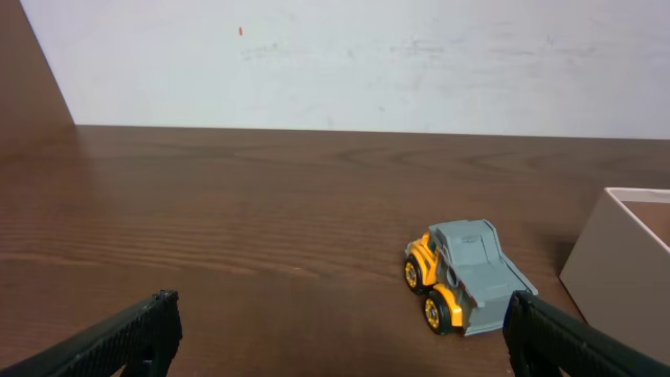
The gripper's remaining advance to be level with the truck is 12.0 cm.
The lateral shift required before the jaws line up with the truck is 9.3 cm right.
